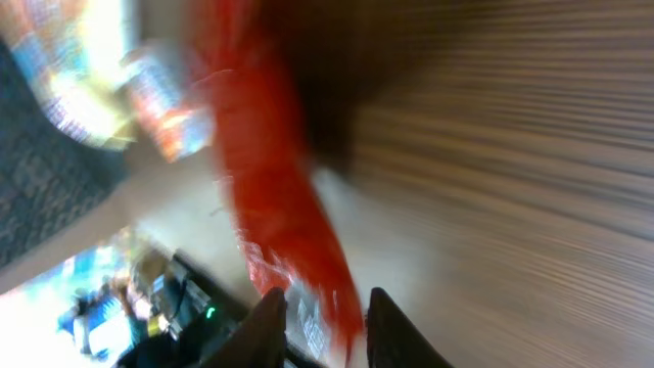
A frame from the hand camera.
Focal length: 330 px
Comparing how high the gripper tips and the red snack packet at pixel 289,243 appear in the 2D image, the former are lower.
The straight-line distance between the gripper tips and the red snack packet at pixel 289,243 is 0.06 m.
